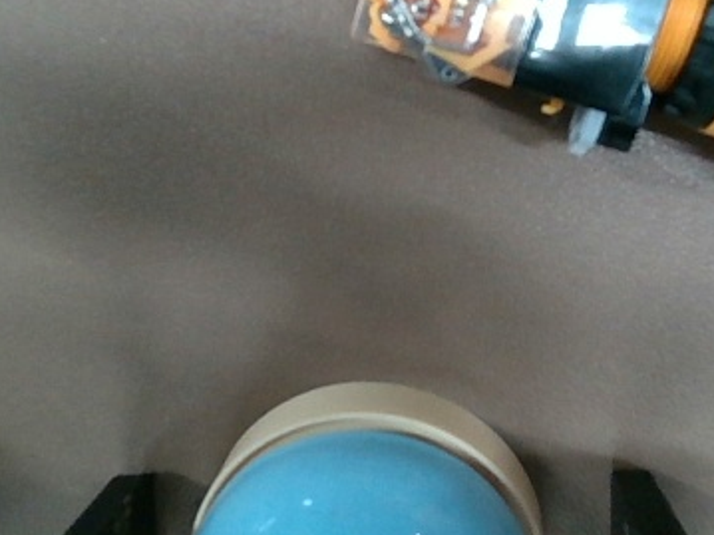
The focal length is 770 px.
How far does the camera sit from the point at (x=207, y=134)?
around 13.6 centimetres
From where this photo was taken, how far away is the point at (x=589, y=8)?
around 9.6 centimetres
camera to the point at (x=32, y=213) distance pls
around 14.4 centimetres
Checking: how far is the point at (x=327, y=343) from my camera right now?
around 14.3 centimetres
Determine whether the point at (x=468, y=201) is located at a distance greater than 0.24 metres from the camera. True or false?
false
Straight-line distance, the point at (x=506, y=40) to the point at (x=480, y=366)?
around 6.3 centimetres
